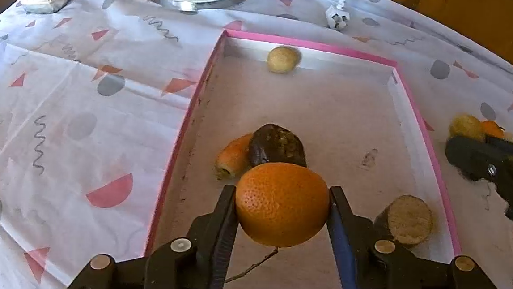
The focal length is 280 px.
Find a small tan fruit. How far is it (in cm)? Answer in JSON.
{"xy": [282, 59], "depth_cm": 25.6}
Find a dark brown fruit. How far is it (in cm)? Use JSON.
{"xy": [278, 146], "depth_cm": 17.0}
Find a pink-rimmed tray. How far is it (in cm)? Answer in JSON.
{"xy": [320, 50], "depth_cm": 27.3}
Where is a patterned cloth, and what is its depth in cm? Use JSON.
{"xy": [60, 99], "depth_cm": 20.6}
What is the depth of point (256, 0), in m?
0.386
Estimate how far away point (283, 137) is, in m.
0.177
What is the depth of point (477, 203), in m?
0.207
